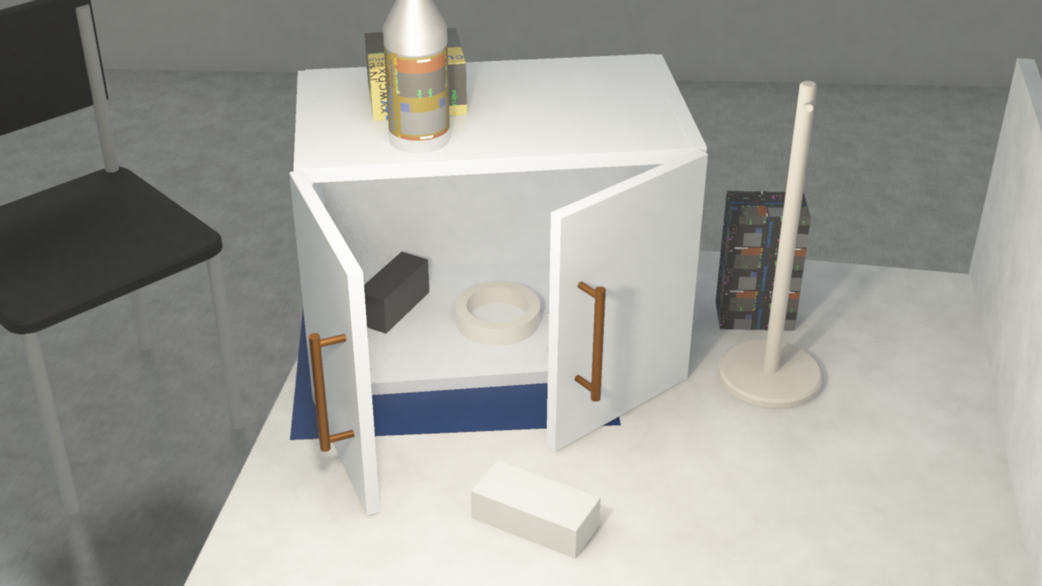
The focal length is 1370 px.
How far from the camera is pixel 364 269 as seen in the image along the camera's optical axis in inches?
69.48

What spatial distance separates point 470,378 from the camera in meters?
1.58

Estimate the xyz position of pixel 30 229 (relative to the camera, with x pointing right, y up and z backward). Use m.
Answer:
(-0.952, 0.124, -2.652)

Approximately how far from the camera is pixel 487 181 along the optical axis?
171.3 cm

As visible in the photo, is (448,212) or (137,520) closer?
(448,212)

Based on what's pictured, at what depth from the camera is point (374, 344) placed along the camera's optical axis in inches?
64.34

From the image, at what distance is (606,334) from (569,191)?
1.067ft

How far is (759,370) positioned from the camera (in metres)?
1.60

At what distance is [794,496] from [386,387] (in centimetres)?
47.7

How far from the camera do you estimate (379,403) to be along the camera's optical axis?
5.148 feet

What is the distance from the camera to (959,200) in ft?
12.04

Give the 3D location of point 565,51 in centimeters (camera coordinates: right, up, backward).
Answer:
(13.8, 75.0, -424.2)

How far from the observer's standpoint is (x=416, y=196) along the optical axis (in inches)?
67.45

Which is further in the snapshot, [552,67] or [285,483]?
[552,67]

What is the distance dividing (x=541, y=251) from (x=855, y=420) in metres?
0.47

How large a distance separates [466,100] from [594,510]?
468 mm

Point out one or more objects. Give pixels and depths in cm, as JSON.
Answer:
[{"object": "box", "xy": [756, 260], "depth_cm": 163.4}]

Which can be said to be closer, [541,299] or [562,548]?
[562,548]
